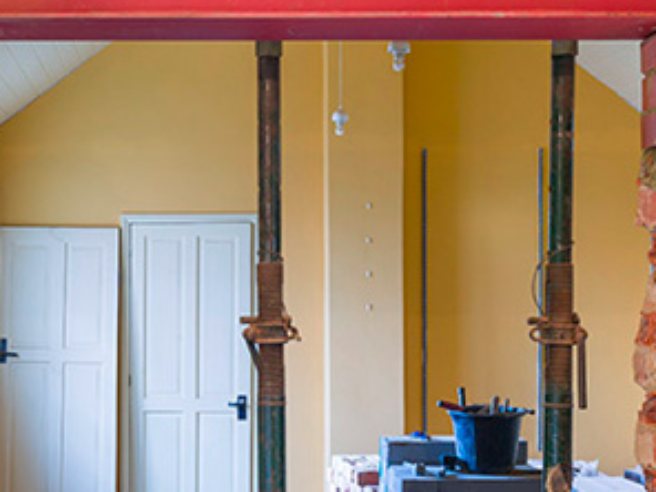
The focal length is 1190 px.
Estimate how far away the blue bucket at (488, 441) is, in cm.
470.7
